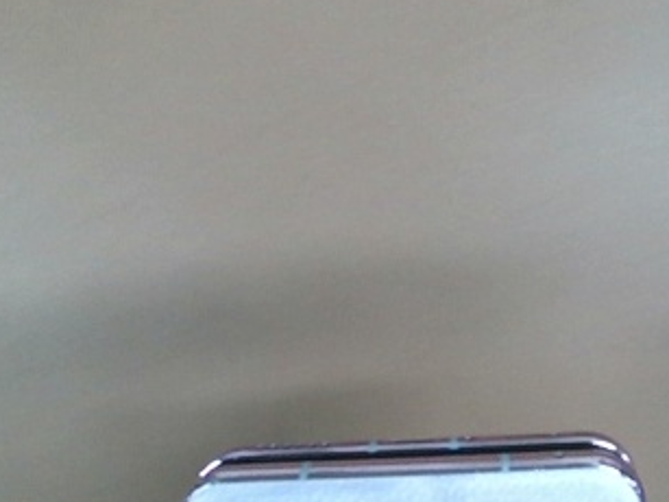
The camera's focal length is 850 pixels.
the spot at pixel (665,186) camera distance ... 28 cm.
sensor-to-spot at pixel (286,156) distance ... 31 cm.
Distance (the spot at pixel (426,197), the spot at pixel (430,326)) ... 5 cm.
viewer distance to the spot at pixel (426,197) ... 30 cm.
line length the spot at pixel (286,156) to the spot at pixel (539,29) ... 10 cm.
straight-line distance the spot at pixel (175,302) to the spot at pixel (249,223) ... 4 cm.
